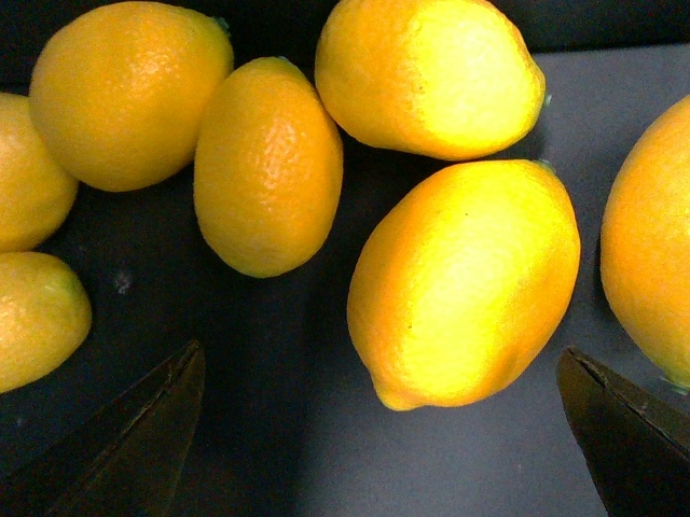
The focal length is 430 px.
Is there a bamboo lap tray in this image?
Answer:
nope
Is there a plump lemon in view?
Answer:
yep
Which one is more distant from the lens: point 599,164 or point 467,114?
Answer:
point 599,164
